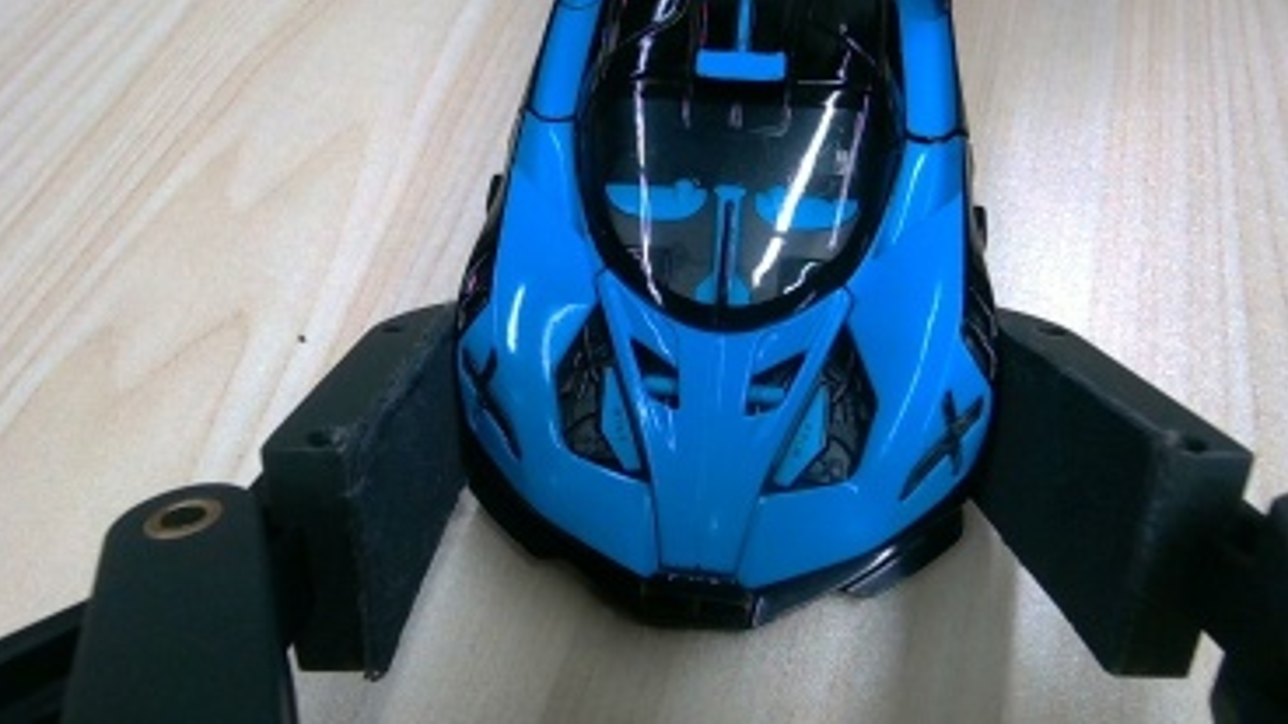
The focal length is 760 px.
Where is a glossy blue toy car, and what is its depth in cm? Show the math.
Pixel: (729, 309)
Opposite edges: (474, 255), (981, 255)
Size in the image = 981 - 474 = 507 px
Actual size ≈ 5.9 cm
Depth = focal length × actual size / size in the image = 760 × 5.9 / 507 = 8.8 cm
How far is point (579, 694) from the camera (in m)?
0.10
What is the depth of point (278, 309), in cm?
12.8
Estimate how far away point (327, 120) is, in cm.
14.6
